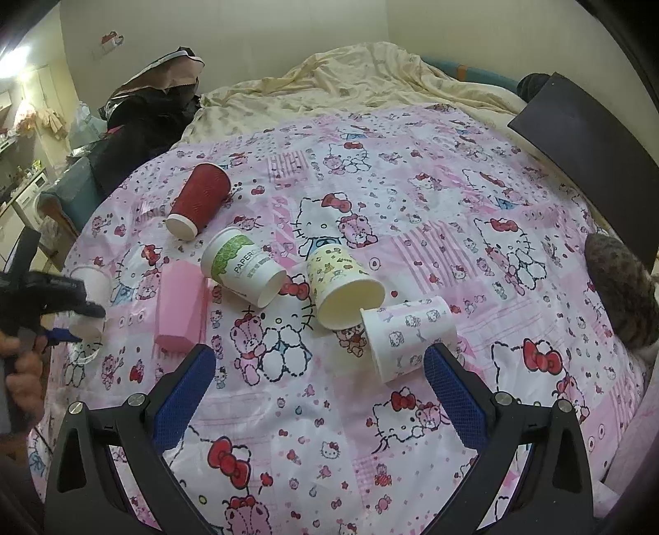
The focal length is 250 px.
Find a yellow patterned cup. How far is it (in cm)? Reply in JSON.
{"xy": [342, 287], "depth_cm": 22.1}
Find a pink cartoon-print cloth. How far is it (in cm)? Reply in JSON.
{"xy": [296, 441], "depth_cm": 19.2}
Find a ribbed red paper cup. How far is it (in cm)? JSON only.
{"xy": [206, 188], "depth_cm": 38.9}
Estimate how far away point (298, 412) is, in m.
0.212
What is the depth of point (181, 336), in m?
0.231
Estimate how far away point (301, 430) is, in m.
0.201
